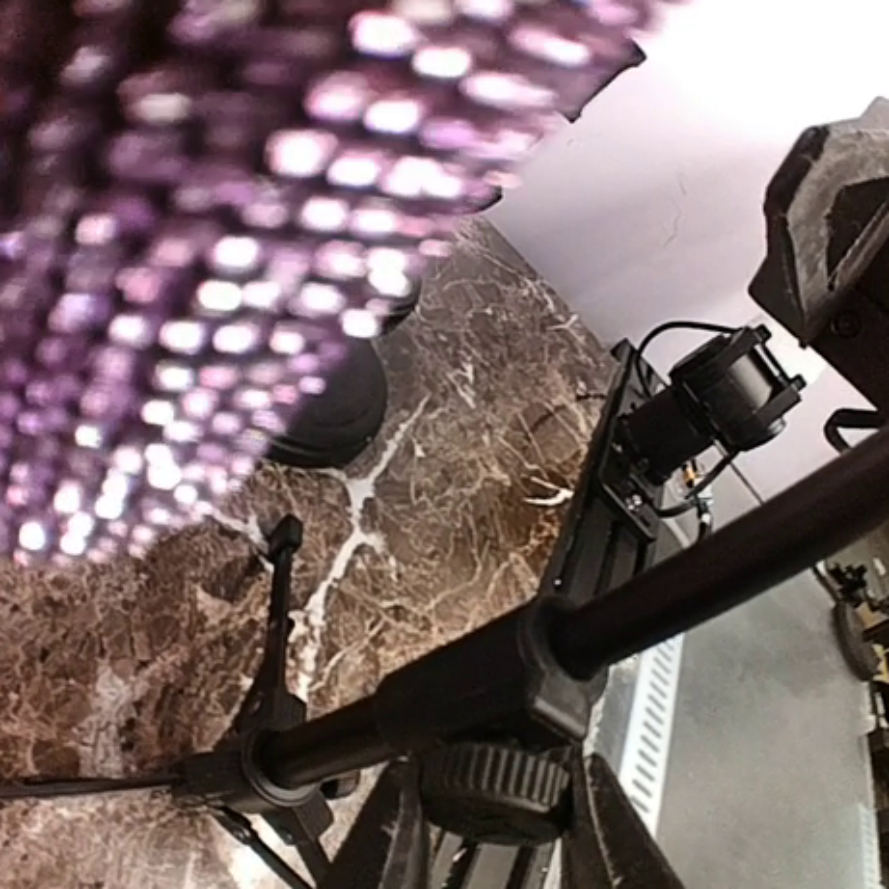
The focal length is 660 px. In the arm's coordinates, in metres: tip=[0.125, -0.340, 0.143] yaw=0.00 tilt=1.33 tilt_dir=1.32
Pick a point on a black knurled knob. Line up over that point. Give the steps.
Black knurled knob: pixel (490, 793)
Where the gripper would land: (181, 849)
Error right in the image ~ -0.012 m, ignoring height (the point only appears right of the landing spot because of the viewpoint)
Error up in the image ~ -0.006 m, ignoring height (the point only appears above the landing spot because of the viewpoint)
Image right, in the arm's axes = (cos(yaw), sin(yaw)) = (cos(0.00), sin(0.00)) = (1.000, 0.000)
Image up, in the arm's axes = (-sin(yaw), cos(yaw)) = (0.000, 1.000)
Move = error right * image right + error up * image up = -0.012 * (1.000, 0.000) + (-0.006) * (0.000, 1.000) = (-0.012, -0.006) m
Target = tip + move = (0.125, -0.340) + (-0.012, -0.006) = (0.113, -0.346) m
Length of the move = sqrt((-0.012)**2 + (-0.006)**2) = 0.013 m
Lined up before the move (within 0.02 m)? 0.013 < 0.02, so yes
